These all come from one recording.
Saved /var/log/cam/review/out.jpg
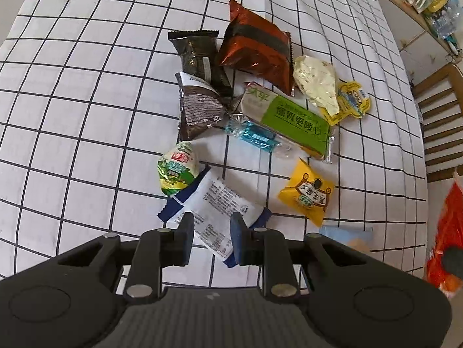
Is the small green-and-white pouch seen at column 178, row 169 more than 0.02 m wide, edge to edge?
Yes.
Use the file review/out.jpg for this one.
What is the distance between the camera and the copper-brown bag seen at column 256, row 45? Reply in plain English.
The copper-brown bag seen at column 256, row 45 sits 0.221 m from the camera.
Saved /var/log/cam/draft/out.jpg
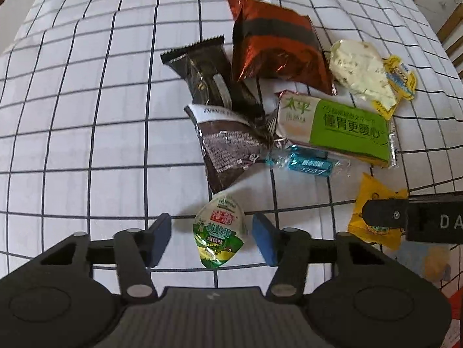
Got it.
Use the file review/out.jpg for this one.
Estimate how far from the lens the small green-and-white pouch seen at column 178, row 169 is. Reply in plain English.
Judging by eye, the small green-and-white pouch seen at column 178, row 169 is 0.205 m from the camera.
